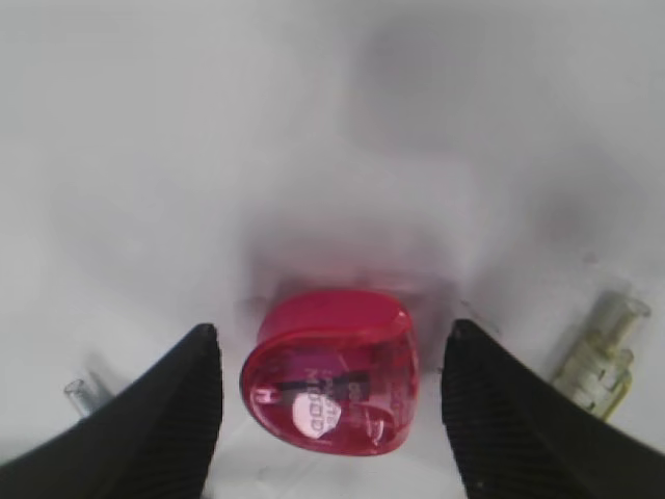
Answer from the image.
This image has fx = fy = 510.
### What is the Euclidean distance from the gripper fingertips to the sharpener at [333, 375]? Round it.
0.01 m

